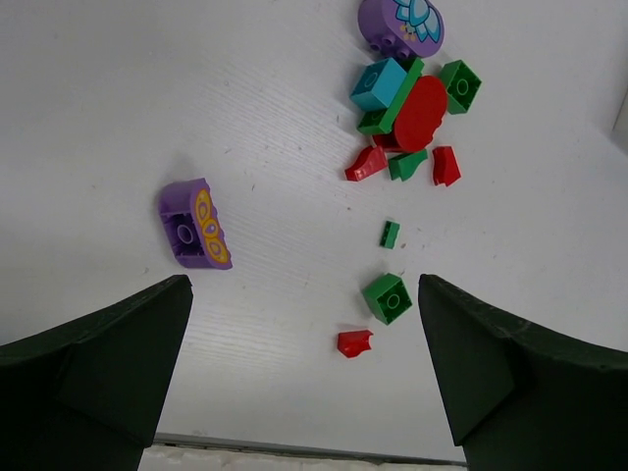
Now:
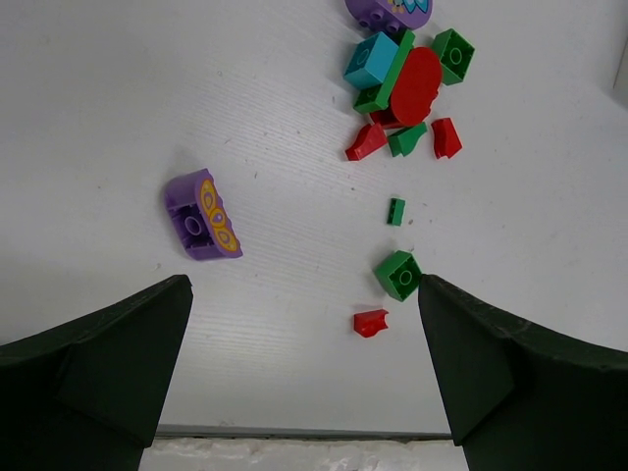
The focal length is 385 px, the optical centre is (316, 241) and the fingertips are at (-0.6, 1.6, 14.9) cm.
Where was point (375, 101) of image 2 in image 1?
[379, 125]
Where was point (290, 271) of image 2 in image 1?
[279, 285]
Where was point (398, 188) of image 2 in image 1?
[394, 212]
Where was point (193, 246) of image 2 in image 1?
[183, 254]
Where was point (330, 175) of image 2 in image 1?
[327, 193]
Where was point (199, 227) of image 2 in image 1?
[191, 236]
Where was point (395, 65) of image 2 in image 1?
[402, 91]
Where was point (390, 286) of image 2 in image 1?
[377, 308]
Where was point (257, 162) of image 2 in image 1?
[256, 174]
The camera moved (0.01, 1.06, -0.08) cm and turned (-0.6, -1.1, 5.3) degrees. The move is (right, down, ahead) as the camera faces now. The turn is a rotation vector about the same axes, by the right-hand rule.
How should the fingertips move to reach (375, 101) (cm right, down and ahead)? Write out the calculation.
In image 1: (379, 125)
Lens distortion: small
With the camera's turn undone = (379, 125) rotated by (0.6, 1.1, -5.3) degrees = (376, 115)
Disparity in y = 115 - 101 = 14 px
Pixels from centre = 115 - 241 = -126 px
Depth = (focal length * move down - pixels from centre * move ahead) / disparity = (385 * 1.06 - (-126) * (-0.08)) / 14 = (408.1 - 10.08) / 14 = 398.02 / 14 = 28.4 cm
Right of the camera = (x - centre x) * depth / focal length = (375 - 316) * 28.4 / 385 = 4.4 cm
Down from the camera = (y - centre y) * depth / focal length = (101 - 241) * 28.4 / 385 = -10.3 cm
From the fingertips = (right, down, depth) - fingertips = (4.4, -10.3, 28.4) - (-0.6, 1.6, 14.9) = (5.0, -11.9, 13.5) cm
Between the fingers? no
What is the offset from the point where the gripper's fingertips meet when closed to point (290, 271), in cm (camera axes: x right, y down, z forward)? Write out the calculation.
In image 1: (279, 285)
Lens distortion: small
With the camera's turn undone = (279, 285) rotated by (0.6, 1.1, -5.3) degrees = (290, 284)
Disparity in y = 284 - 271 = 13 px
Pixels from centre = 284 - 241 = 43 px
Depth = (focal length * move down - pixels from centre * move ahead) / disparity = (385 * 1.06 - 43 * (-0.08)) / 13 = (408.1 - (-3.44)) / 13 = 411.54 / 13 = 31.7 cm
Right of the camera = (x - centre x) * depth / focal length = (290 - 316) * 31.7 / 385 = -2.1 cm
Down from the camera = (y - centre y) * depth / focal length = (271 - 241) * 31.7 / 385 = 2.5 cm
From the fingertips = (right, down, depth) - fingertips = (-2.1, 2.5, 31.7) - (-0.6, 1.6, 14.9) = (-1.5, 0.9, 16.8) cm
Between the fingers? no
